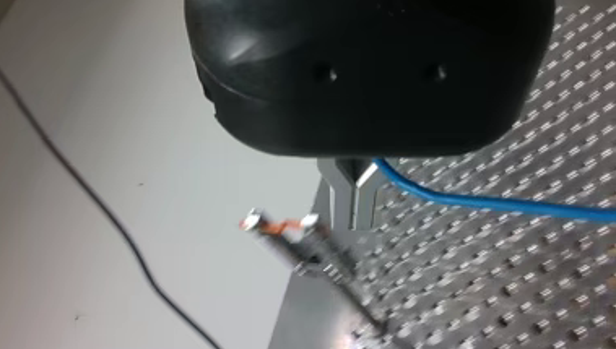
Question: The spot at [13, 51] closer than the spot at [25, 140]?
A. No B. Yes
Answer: A

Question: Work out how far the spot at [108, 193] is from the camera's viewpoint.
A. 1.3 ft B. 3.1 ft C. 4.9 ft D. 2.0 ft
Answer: C

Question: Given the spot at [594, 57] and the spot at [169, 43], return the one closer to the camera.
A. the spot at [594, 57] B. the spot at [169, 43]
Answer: A

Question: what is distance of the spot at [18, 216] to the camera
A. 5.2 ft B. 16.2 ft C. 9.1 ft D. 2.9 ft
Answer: A

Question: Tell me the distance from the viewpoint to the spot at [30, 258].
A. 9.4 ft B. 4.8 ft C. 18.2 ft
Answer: B

